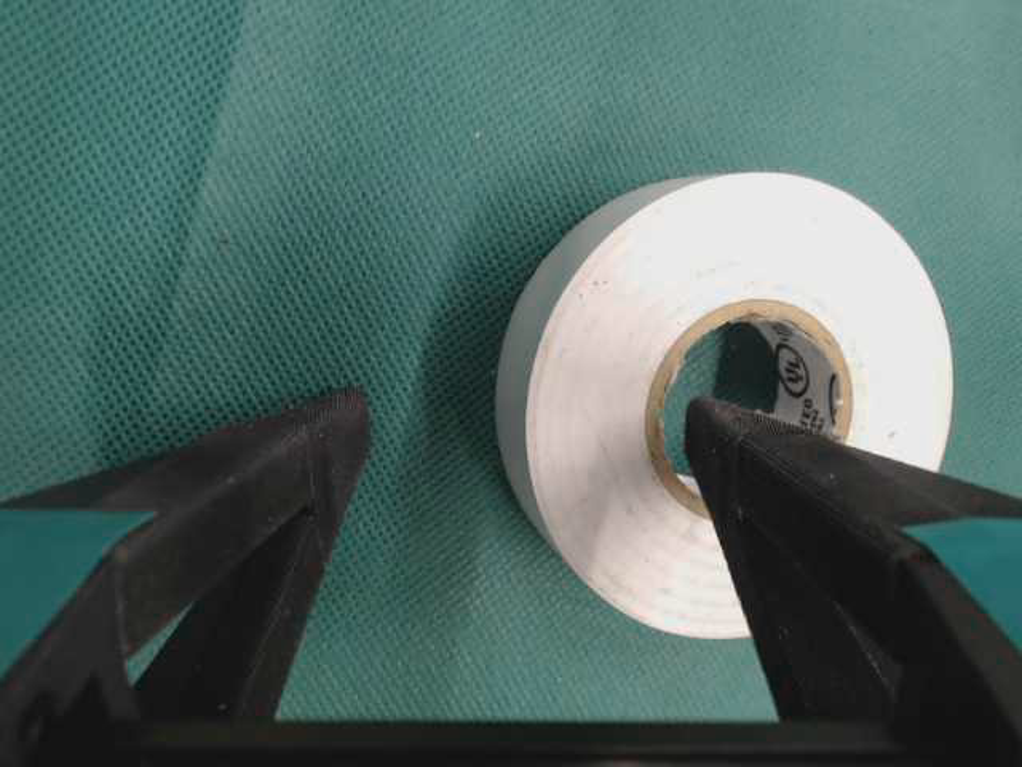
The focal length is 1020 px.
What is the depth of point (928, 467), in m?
0.169
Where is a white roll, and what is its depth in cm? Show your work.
Pixel: (607, 368)
Endpoints: (543, 535), (892, 228)
Apparent span = √((892 − 543)² + (535 − 228)²) = 465 px
Real span ≈ 7.3 cm
Depth = focal length × real span / apparent span = 1020 × 7.3 / 465 = 16.0 cm
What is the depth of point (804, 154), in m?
0.175
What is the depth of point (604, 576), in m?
0.156
